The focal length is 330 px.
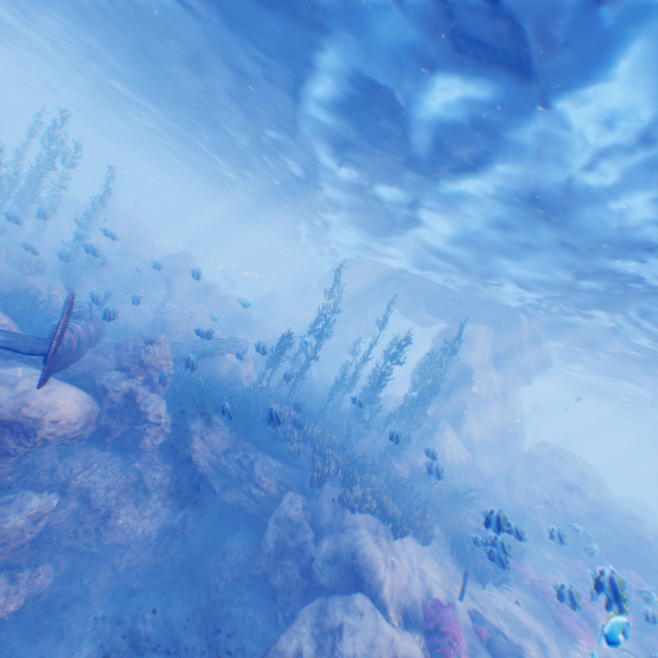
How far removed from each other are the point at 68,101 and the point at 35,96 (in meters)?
15.7

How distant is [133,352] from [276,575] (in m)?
8.01

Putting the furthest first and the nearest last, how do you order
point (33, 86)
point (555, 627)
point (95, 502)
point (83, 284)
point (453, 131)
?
1. point (33, 86)
2. point (83, 284)
3. point (555, 627)
4. point (453, 131)
5. point (95, 502)

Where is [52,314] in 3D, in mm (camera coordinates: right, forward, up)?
(-10770, 12836, 582)

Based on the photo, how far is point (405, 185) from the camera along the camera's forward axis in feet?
50.3

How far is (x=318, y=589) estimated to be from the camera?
30.2ft

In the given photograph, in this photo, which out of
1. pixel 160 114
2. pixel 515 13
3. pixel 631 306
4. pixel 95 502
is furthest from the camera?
pixel 160 114

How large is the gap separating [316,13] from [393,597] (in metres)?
15.7

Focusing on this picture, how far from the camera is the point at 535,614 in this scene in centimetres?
1173

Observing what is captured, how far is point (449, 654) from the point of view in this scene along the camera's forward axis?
7758 mm

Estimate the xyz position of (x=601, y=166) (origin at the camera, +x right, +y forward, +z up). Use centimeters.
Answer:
(732, 883, 437)

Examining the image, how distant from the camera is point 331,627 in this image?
7.21m

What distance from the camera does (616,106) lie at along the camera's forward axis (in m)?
7.21

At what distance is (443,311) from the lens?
27.8 meters

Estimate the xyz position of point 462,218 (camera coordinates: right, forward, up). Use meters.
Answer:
(6.26, 15.48, 5.20)

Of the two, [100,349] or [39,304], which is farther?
[39,304]

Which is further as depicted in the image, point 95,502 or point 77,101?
point 77,101

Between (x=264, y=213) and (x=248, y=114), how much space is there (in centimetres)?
2272

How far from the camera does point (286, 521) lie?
1011cm

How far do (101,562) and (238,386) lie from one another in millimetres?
8368

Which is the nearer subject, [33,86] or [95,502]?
[95,502]

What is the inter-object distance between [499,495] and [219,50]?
985 inches

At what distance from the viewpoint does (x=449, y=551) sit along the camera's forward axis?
12703 mm
